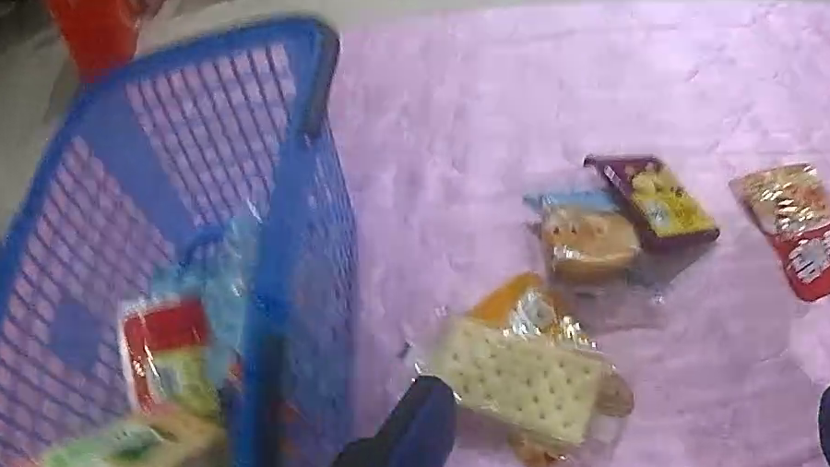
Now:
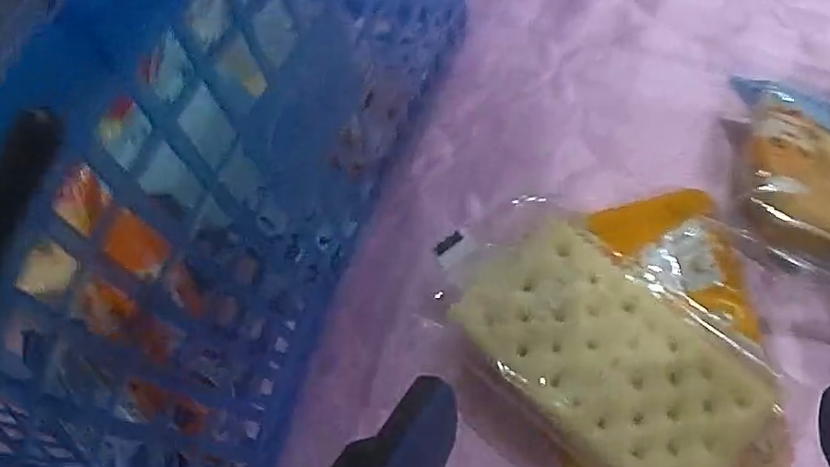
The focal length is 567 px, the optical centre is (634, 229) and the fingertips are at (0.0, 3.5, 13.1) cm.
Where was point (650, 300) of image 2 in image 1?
[520, 340]
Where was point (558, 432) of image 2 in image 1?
[500, 423]
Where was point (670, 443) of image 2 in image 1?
[557, 405]
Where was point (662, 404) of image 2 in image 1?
[545, 388]
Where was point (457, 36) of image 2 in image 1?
[354, 230]
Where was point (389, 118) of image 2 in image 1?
[341, 295]
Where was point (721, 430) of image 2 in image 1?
[581, 389]
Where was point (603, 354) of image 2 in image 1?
[506, 375]
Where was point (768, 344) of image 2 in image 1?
[594, 340]
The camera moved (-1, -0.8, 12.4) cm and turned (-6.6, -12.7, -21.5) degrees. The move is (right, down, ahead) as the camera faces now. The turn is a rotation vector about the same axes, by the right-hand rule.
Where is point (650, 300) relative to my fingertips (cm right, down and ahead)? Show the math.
Match in image 1: (520, 340)
Lens distortion: too large to triangulate
Depth by eye ≈ 14.0 cm
Right of the camera = (x − centre x) × depth / focal length = (650 − 634) × 14.0 / 567 = 0.4 cm
Down from the camera = (y − centre y) × depth / focal length = (300 − 229) × 14.0 / 567 = 1.8 cm
From the fingertips = (right, down, depth) − fingertips = (0.4, 1.8, 14.0) − (0.0, 3.5, 13.1) = (0.4, -1.7, 0.9) cm
Is that point where the fingertips would close? maybe
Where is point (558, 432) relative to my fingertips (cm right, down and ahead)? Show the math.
Match in image 1: (500, 423)
Lens distortion: small
Without the rotation = (500, 423) rotated by (6.6, 12.7, 21.5) degrees = (582, 312)
Disparity in y = 312 − 432 = -120 px
Pixels from centre = 312 − 229 = 83 px
Depth = (focal length × move down − pixels from centre × move ahead) / disparity = (567 × (-0.8) − 83 × 12.4) / (-120) = (-453.6 − 1029.2) / (-120) = -1482.8 / (-120) = 12.4 cm
Right of the camera ≈ -1.7 cm
Down from the camera ≈ 4.6 cm
From the fingertips = (right, down, depth) − fingertips = (-1.7, 4.6, 12.4) − (0.0, 3.5, 13.1) = (-1.7, 1.1, -0.7) cm
Is that point where the fingertips would close? yes
